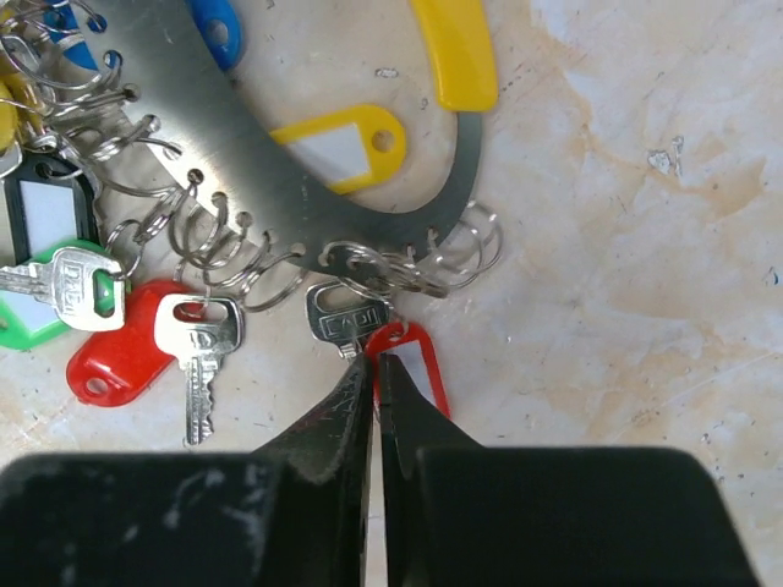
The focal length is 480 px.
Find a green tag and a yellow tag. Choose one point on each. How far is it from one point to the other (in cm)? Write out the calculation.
Green tag: at (31, 323), depth ≈ 14.0 cm
Yellow tag: at (351, 147), depth ≈ 13.3 cm
Difference across the image ≈ 10.8 cm
Depth difference = 14.0 - 13.3 = 0.7 cm
Straight-line distance = sqrt(difference across the image^2 + depth difference^2) = sqrt(10.8^2 + 0.7^2) = 10.8 cm
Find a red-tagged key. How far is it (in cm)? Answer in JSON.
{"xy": [411, 345], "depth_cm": 15.0}
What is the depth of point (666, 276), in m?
0.154
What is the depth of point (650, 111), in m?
0.139
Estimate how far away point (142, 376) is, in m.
0.147
